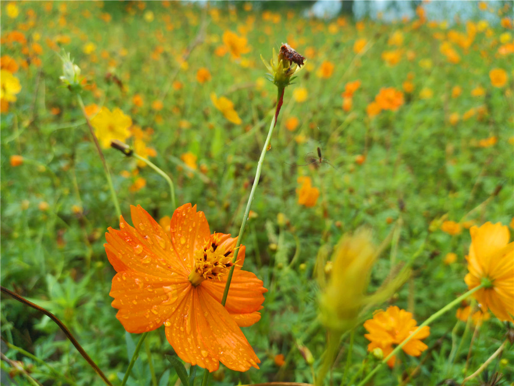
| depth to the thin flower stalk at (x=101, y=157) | 143 mm |
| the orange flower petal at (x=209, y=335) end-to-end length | 28 mm |
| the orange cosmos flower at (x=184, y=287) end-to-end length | 60 mm |
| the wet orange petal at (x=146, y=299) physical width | 21 mm |
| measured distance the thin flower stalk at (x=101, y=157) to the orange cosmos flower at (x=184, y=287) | 64 mm |
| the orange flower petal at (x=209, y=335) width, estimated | 18 mm |
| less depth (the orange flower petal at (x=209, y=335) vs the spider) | The orange flower petal |
